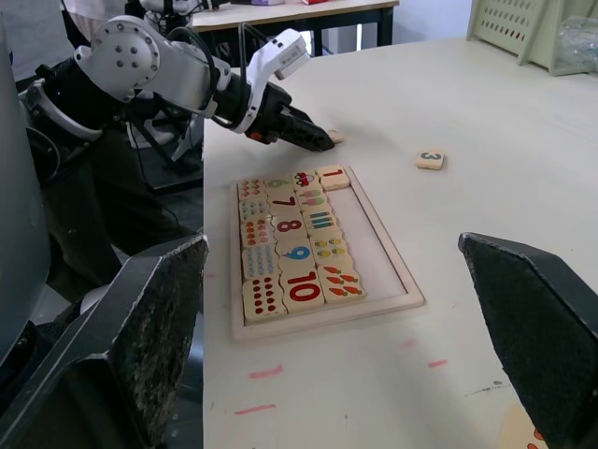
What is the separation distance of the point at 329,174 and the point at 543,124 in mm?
278

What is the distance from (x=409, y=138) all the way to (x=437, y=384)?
30.5 centimetres

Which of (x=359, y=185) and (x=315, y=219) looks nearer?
(x=315, y=219)

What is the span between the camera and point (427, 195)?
1.114 feet

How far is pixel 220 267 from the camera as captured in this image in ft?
0.961

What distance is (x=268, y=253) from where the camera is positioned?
29.1cm

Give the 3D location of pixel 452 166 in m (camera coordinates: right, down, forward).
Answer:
(0.162, -0.057, 0.375)

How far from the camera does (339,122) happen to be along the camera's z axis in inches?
19.35

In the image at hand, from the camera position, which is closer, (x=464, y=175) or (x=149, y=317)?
(x=149, y=317)

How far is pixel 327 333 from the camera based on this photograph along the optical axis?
0.233 meters

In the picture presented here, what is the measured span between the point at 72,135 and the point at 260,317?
0.257 meters

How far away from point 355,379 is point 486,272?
0.466ft

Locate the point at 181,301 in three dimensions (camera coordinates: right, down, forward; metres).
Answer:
(-0.027, 0.019, 0.082)

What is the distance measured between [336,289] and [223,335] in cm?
8.3

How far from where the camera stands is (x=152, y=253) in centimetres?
8.0

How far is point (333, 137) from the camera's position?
0.451 metres

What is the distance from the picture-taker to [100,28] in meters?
0.298

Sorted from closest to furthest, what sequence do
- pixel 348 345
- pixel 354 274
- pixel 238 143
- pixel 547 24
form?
pixel 348 345 → pixel 354 274 → pixel 238 143 → pixel 547 24

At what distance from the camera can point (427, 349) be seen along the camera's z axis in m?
0.217

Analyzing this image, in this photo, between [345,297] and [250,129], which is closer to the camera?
[345,297]

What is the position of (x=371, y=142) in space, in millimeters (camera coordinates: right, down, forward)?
(88, -94, 433)

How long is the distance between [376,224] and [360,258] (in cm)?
4.5

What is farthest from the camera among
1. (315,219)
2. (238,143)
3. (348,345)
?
(238,143)
